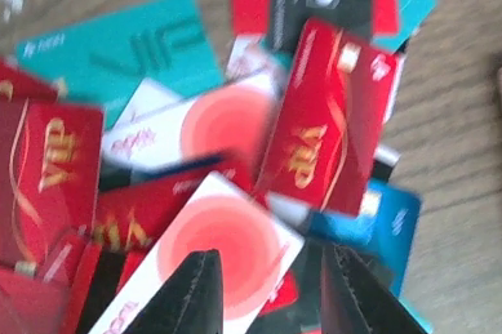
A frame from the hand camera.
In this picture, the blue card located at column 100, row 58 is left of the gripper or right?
left
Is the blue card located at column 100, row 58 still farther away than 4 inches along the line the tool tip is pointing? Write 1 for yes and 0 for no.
1
